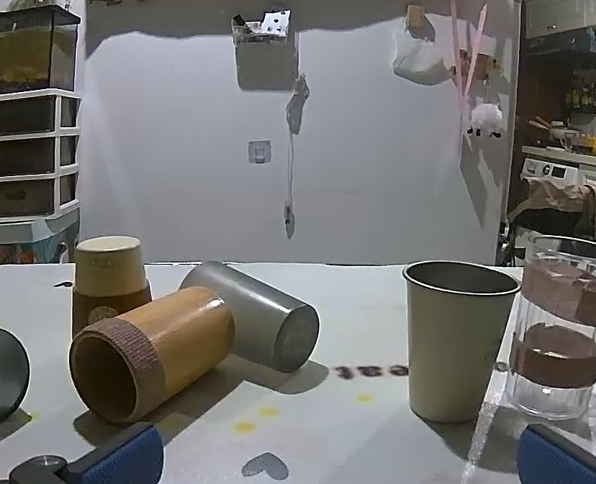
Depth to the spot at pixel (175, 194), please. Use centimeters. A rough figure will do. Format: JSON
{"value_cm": 129}
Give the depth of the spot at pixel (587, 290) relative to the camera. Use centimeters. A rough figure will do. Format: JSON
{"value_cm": 32}
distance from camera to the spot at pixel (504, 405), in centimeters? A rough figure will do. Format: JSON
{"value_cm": 37}
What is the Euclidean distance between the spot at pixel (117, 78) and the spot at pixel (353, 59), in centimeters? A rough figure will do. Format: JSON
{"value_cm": 57}
